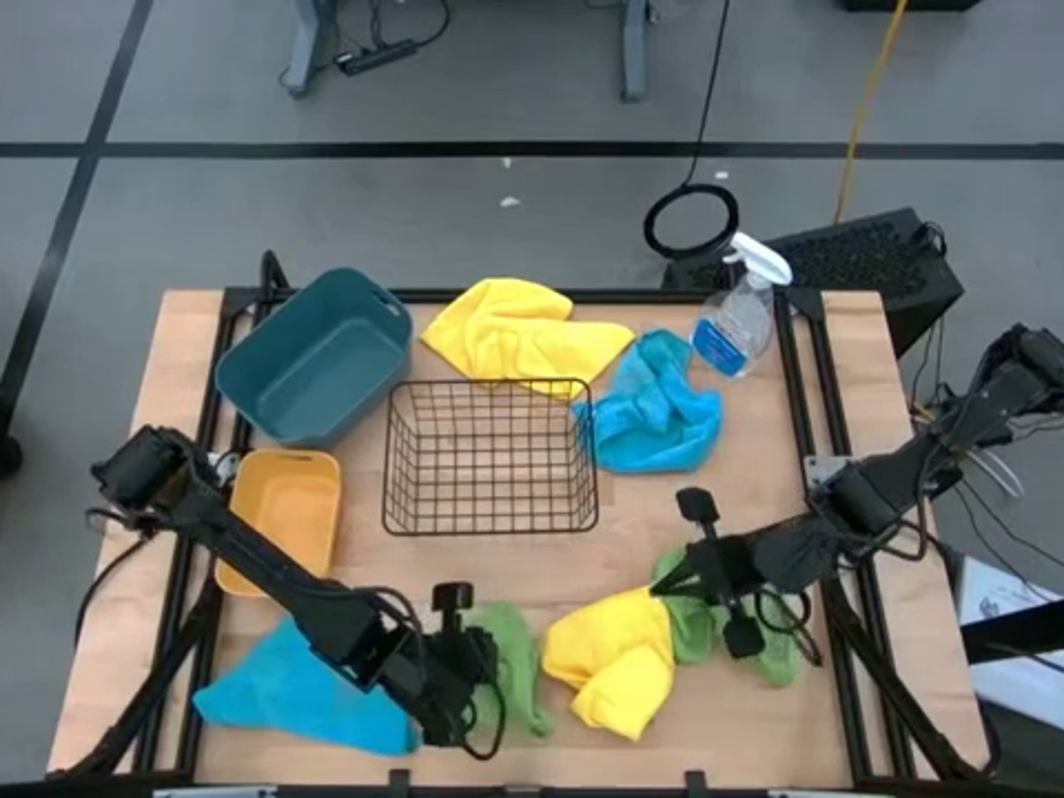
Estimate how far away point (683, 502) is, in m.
0.779
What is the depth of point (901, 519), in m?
0.688
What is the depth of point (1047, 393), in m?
0.674
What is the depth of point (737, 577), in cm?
69.6
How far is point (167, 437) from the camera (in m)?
0.682
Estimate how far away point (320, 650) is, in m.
0.669
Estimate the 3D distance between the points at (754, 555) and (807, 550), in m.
0.093
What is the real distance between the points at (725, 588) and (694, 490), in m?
0.124
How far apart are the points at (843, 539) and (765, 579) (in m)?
0.094
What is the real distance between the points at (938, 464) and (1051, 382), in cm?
16.3
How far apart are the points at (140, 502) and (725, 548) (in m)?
0.569
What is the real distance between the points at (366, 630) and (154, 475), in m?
0.251
